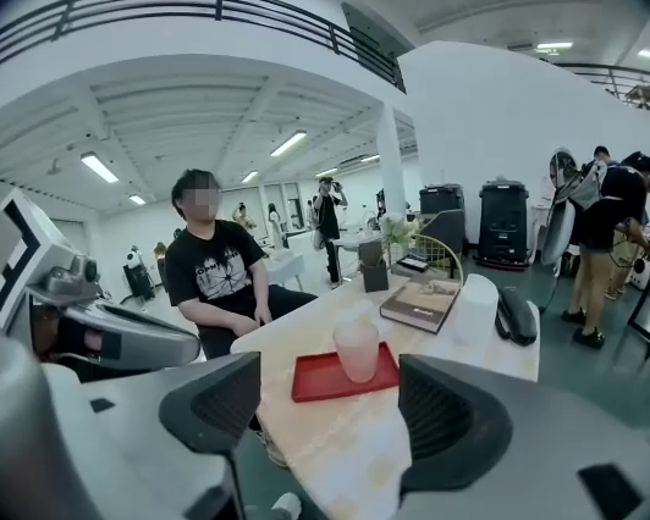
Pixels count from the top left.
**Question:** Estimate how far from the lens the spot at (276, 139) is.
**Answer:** 324.8 centimeters

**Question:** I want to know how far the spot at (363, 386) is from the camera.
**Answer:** 28.4 centimeters

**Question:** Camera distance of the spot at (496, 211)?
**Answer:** 170.3 centimeters

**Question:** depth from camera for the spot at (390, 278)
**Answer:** 68.1 centimeters

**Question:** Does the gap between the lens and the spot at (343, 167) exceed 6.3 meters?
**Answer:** no

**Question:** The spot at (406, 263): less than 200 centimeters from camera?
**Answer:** yes

